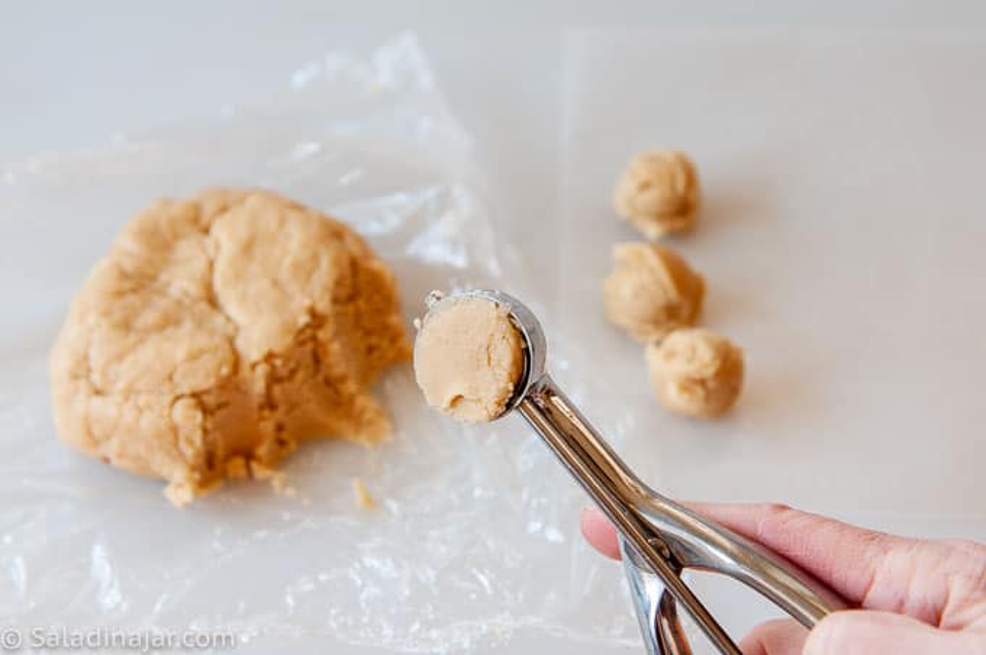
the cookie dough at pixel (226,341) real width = 13.5 cm
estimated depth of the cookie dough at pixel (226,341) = 62.0 cm
